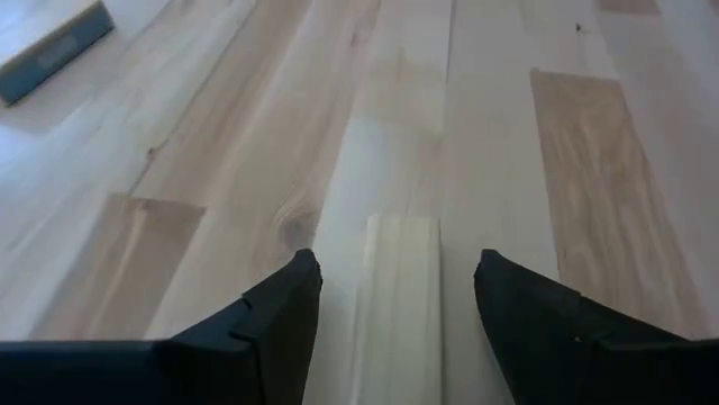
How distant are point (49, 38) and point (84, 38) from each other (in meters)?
0.019

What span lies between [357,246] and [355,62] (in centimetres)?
11.4

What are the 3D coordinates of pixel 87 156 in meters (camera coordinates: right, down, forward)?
(-0.118, -0.021, 0.154)

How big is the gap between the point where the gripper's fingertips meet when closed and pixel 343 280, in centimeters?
2.5

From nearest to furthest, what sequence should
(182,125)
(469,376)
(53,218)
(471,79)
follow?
(469,376), (53,218), (182,125), (471,79)

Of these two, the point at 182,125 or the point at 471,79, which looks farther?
the point at 471,79

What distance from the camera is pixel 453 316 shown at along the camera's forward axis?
0.395ft

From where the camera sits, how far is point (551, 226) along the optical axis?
14.2cm

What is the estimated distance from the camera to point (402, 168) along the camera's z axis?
0.514 feet

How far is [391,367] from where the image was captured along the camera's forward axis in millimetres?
103

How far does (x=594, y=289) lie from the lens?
12.7cm

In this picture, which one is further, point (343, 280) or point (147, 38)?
point (147, 38)

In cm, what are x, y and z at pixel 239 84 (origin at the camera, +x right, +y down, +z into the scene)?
(-6.3, -6.2, 18.4)

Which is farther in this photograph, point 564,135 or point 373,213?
point 564,135

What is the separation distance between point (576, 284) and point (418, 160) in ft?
0.253

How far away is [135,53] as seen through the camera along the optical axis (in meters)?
0.197

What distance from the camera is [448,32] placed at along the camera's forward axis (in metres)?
0.219

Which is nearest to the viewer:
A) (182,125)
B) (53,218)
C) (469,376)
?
(469,376)

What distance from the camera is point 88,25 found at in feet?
0.642

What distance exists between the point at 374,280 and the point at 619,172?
123 millimetres

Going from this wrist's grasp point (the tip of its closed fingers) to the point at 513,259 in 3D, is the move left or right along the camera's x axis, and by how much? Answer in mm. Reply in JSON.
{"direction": "right", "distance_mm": 45}

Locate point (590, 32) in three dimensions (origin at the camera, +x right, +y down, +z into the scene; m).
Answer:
(0.142, -0.109, 0.225)

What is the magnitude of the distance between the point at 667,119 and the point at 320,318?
19.5cm

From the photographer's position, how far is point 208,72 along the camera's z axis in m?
0.189

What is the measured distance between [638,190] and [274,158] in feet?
0.514

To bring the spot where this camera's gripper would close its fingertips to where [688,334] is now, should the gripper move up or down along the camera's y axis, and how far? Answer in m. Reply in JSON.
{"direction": "down", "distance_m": 0.024}

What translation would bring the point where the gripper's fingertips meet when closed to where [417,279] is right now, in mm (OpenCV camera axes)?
(7, 5, 8)
